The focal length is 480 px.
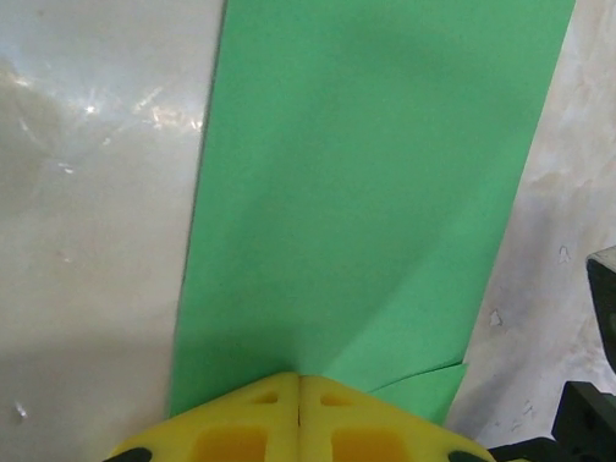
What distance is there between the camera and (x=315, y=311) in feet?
0.304

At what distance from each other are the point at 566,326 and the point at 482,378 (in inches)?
3.19

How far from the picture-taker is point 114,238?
6.1 centimetres

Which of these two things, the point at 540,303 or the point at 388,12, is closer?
the point at 388,12

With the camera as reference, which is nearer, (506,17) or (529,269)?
(506,17)

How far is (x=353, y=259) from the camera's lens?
0.096 m

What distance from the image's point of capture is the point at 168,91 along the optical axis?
0.198ft

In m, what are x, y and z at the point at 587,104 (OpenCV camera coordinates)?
(0.093, -0.042, 0.161)

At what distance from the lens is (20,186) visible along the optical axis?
0.170 ft

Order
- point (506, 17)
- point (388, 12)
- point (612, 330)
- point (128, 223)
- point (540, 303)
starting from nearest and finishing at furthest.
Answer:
1. point (128, 223)
2. point (388, 12)
3. point (506, 17)
4. point (612, 330)
5. point (540, 303)

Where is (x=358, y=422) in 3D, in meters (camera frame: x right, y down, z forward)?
(0.008, 0.029, 0.073)

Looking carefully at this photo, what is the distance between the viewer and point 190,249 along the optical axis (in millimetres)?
69

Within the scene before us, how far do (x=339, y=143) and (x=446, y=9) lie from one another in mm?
37

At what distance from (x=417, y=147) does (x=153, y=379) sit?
67mm

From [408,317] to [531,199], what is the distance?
6.4cm

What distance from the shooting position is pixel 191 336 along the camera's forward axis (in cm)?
7.4

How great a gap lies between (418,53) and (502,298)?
9.6 centimetres

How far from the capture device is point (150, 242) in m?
0.065

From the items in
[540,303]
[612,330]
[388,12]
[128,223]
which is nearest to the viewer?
[128,223]

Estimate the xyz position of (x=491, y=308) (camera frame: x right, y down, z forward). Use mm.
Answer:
(58, 25, 154)

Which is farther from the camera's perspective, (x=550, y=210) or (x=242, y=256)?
(x=550, y=210)

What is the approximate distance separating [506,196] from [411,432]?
0.286 feet

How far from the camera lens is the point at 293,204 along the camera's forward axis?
0.265ft
